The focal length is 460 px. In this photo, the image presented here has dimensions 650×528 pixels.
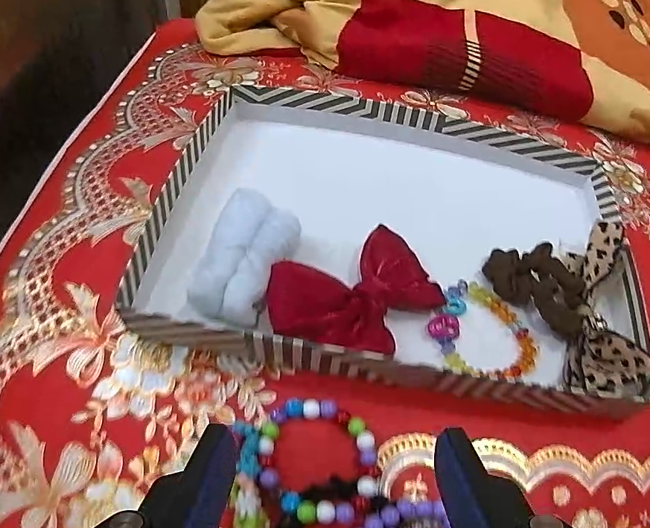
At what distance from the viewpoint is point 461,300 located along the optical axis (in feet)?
0.938

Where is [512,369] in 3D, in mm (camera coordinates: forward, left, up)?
(257, -114, -61)

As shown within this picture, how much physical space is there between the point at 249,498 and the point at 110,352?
0.418 ft

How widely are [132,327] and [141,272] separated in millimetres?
34

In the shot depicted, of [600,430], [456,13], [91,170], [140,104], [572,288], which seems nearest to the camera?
[600,430]

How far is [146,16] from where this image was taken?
2.110 feet

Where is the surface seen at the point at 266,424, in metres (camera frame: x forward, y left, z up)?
(0.229, 0.031, -0.083)

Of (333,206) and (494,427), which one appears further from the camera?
(333,206)

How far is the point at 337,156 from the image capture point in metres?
0.365

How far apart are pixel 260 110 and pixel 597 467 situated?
0.371 metres

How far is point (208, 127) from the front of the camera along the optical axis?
33.5 cm

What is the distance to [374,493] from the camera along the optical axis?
0.673 ft

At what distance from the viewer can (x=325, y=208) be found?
0.330m

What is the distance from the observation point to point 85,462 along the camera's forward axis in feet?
0.700

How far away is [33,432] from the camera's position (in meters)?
0.220

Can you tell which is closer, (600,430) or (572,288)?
(600,430)

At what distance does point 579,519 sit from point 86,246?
1.221ft

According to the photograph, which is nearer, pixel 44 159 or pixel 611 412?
pixel 611 412

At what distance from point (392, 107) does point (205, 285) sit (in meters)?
0.217

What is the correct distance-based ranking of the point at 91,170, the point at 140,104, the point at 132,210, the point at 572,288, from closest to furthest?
1. the point at 572,288
2. the point at 132,210
3. the point at 91,170
4. the point at 140,104

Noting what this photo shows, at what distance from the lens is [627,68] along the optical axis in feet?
1.428

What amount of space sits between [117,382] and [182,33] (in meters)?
0.441

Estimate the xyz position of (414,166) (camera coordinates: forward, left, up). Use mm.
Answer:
(365, -72, 81)
